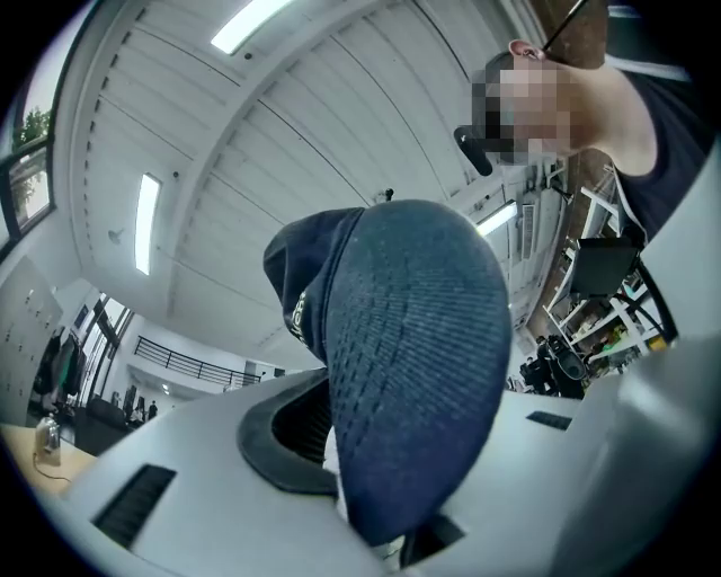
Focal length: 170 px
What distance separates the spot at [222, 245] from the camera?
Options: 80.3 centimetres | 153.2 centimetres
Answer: 153.2 centimetres
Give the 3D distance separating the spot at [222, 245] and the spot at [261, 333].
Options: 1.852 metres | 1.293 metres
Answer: 1.852 metres
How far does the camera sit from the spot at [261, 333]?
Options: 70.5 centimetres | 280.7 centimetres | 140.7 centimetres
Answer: 280.7 centimetres
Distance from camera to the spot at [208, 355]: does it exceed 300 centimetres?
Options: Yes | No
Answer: Yes
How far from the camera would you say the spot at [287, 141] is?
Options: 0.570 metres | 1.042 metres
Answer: 1.042 metres
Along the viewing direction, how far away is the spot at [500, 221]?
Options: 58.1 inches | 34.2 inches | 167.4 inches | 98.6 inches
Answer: 58.1 inches
